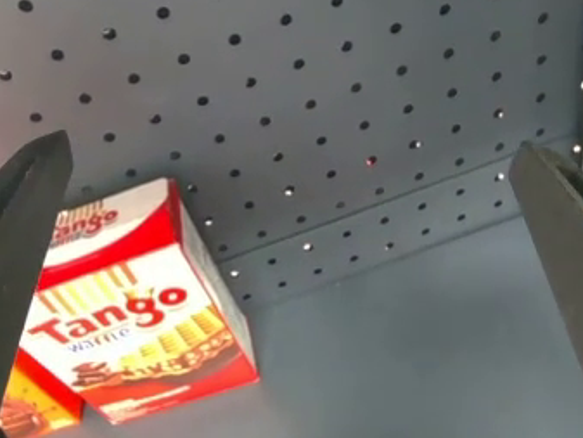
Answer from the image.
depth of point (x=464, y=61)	29.8 centimetres
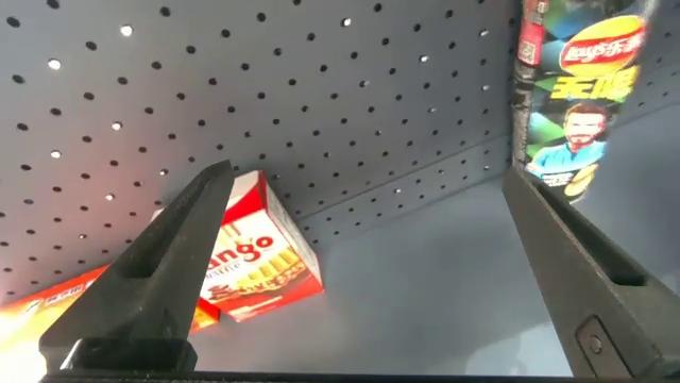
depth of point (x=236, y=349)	33.9 centimetres
